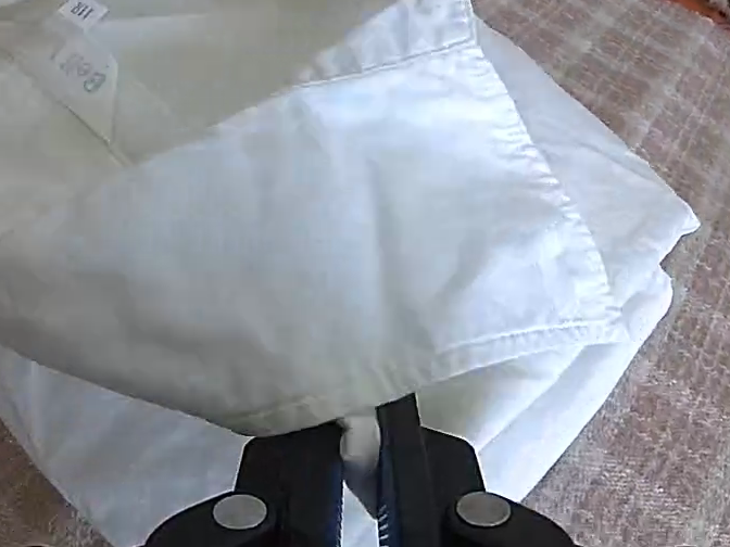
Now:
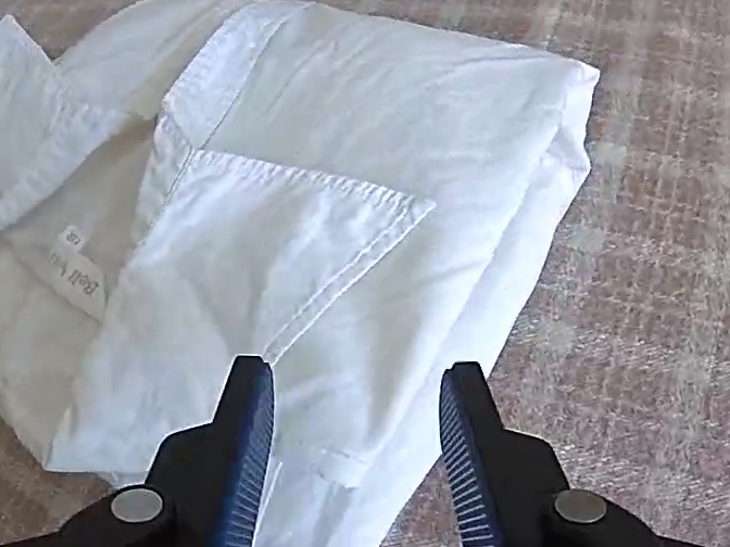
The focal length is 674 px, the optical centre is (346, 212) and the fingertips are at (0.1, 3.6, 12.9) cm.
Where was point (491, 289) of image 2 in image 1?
[556, 407]
